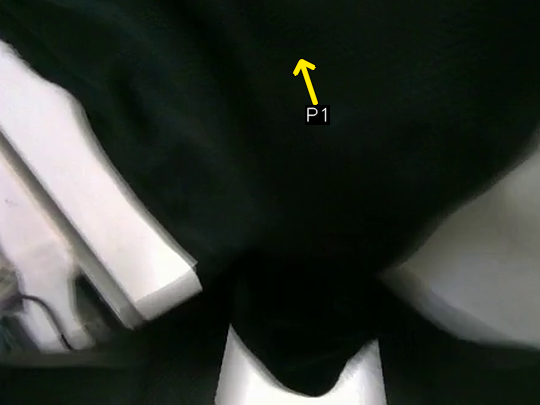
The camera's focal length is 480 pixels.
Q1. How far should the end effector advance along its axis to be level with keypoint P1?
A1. ~22 millimetres

